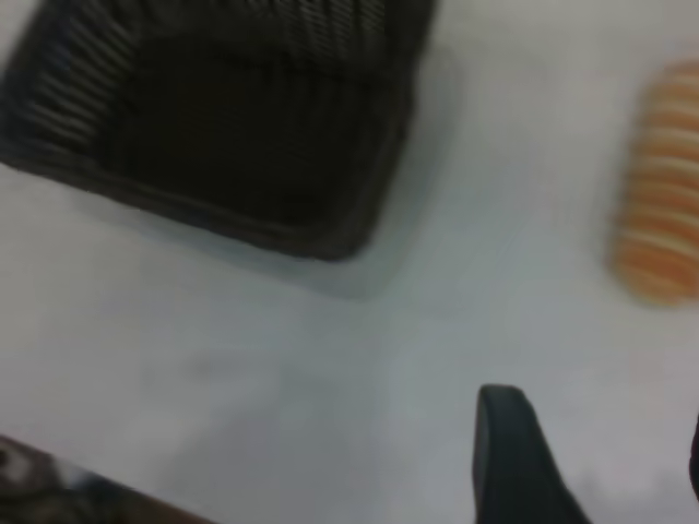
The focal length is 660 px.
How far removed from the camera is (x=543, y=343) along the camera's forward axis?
40.3cm

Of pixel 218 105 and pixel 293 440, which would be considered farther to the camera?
pixel 218 105

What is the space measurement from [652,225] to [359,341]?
188 millimetres

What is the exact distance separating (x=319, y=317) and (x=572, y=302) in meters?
0.16

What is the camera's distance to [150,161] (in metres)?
0.52

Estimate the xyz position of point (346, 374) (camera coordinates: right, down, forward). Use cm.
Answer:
(0.2, 7.0, 43.4)

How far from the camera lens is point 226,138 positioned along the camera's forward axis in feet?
1.67

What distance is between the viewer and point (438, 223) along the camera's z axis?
1.473 feet

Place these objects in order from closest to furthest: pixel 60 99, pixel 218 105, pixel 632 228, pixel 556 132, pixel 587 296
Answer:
pixel 632 228 < pixel 587 296 < pixel 556 132 < pixel 60 99 < pixel 218 105

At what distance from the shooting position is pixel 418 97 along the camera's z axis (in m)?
0.48

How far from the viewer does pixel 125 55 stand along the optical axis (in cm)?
52.8

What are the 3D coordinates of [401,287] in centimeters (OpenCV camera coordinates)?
(3.8, 1.3, 44.2)

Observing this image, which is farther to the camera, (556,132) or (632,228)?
(556,132)

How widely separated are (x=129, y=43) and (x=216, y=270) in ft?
0.65

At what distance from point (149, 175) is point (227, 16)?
133mm

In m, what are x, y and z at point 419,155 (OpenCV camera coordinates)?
(0.054, -0.079, 0.470)

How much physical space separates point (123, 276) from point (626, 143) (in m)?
0.37

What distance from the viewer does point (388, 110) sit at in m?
0.38

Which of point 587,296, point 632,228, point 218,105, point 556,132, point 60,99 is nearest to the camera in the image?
point 632,228

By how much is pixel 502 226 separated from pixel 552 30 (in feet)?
0.50

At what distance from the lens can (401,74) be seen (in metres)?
0.39

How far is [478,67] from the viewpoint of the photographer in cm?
47.9

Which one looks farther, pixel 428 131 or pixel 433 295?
pixel 428 131
